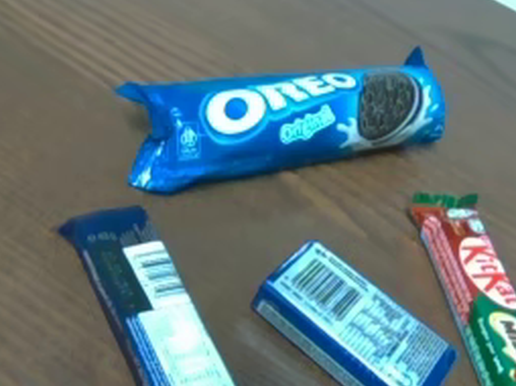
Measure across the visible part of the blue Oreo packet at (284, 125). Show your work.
Real span ≈ 4.5 cm
Opposite edges: (278, 73), (290, 165)
Apparent span = sqrt((290 - 278)^2 + (165 - 73)^2) = 93 px
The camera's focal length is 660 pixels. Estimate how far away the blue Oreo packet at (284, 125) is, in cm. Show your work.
Depth = focal length * real span / apparent span = 660 * 4.5 / 93 = 31.9 cm
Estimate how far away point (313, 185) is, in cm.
33.9
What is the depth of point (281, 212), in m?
0.318
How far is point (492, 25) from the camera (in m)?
0.531
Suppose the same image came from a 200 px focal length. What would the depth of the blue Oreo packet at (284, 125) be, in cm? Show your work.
Depth = focal length * real span / apparent span = 200 * 4.5 / 93 = 9.7 cm
